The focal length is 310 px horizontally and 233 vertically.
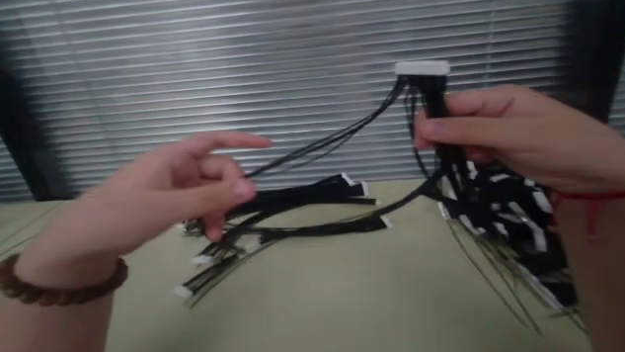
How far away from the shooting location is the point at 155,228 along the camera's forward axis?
0.584 feet

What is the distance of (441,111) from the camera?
0.626 feet

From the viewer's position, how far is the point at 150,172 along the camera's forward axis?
0.580 feet

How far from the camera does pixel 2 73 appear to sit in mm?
467

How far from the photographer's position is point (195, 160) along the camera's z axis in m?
0.204

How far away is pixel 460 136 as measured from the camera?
0.612 feet

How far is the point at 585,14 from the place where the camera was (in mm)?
512

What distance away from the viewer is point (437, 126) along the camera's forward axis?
188 mm
